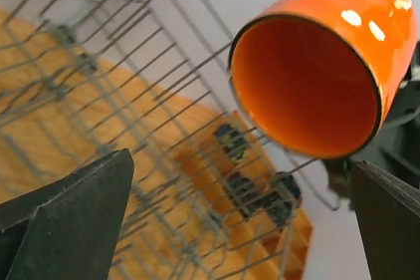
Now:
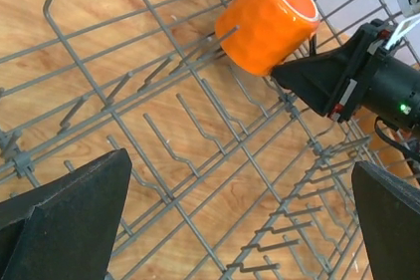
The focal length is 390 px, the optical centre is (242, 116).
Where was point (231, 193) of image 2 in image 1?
hidden
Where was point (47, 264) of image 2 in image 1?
on the gripper
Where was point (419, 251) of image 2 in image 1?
on the gripper
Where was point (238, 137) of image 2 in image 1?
hidden
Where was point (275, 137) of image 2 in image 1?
hidden
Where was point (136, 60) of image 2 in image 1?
out of view
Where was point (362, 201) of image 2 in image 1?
on the gripper
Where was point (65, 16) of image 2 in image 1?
out of view
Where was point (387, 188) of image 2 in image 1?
on the gripper
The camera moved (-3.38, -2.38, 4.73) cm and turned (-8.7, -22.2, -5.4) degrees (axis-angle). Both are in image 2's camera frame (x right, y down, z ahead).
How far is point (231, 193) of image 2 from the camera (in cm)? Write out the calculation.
Match in image 1: hidden, so can't triangulate
Estimated depth ≈ 43.7 cm
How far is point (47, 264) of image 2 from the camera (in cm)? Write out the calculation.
Match in image 1: it moves with the camera, so can't triangulate
Estimated depth ≈ 8.9 cm
